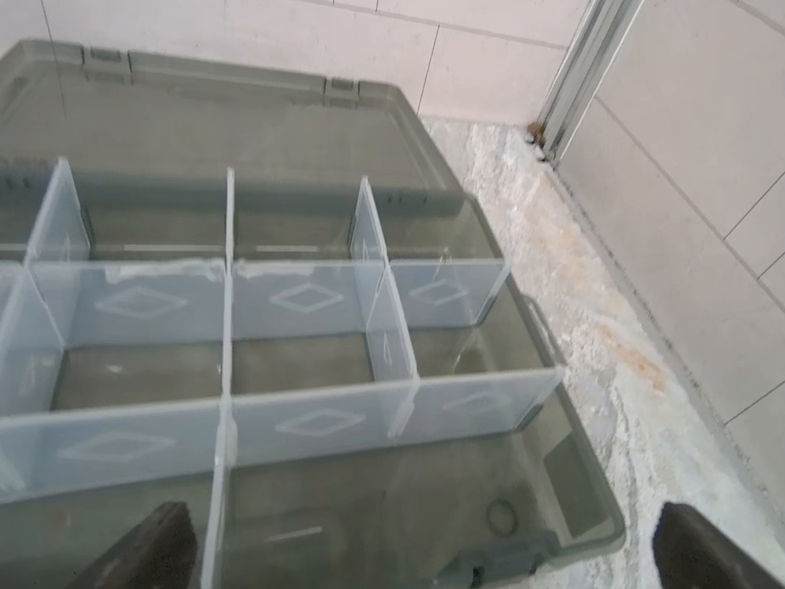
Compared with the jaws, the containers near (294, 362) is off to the left.
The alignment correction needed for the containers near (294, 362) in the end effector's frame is 3 in to the left and 3 in down.
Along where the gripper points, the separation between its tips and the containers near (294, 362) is 6 in.
